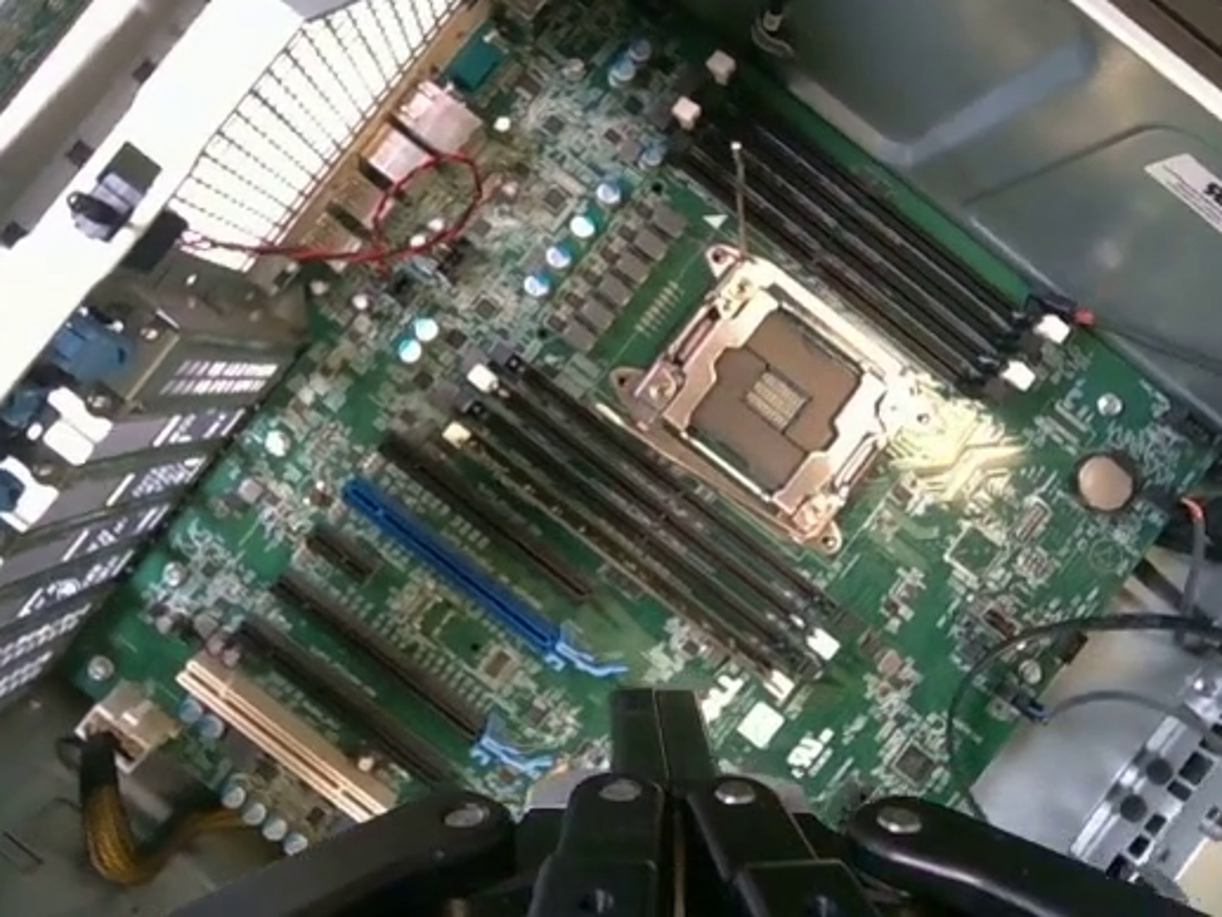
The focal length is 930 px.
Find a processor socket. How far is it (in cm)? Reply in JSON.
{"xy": [778, 395], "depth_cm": 33.3}
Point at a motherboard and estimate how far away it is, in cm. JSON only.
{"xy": [663, 398], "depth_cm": 32.9}
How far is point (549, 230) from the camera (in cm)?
33.3
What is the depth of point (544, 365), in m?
0.33
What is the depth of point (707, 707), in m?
0.33
